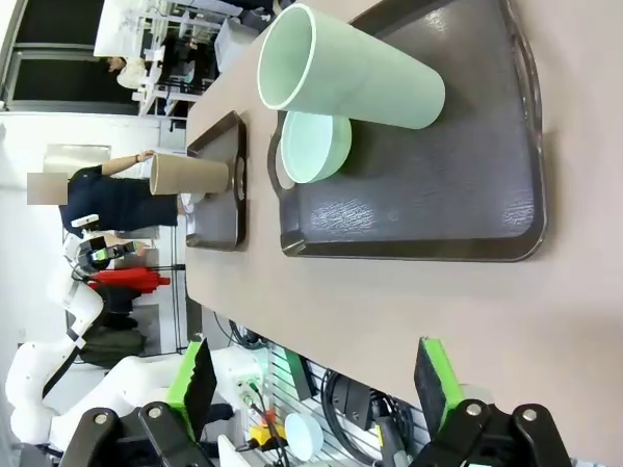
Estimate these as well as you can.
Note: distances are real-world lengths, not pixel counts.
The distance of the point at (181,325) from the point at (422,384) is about 456.7 centimeters.
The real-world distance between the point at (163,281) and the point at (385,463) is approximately 393.6 centimeters.
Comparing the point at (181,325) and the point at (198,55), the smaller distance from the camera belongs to the point at (198,55).
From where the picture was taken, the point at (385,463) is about 53.8 centimeters away.
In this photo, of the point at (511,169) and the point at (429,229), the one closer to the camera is the point at (511,169).
